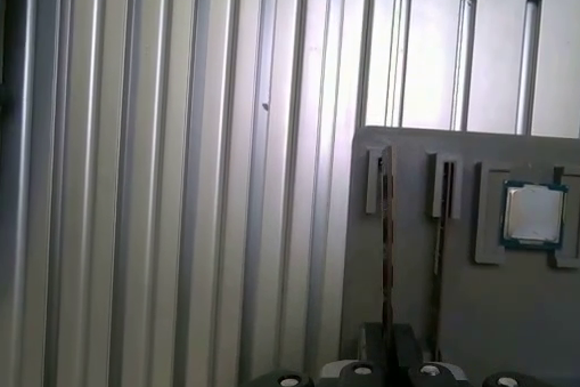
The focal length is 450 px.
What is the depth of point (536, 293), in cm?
26.6
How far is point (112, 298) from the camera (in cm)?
27.0
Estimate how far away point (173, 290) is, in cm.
26.9
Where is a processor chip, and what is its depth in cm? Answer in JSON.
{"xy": [531, 218], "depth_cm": 25.2}
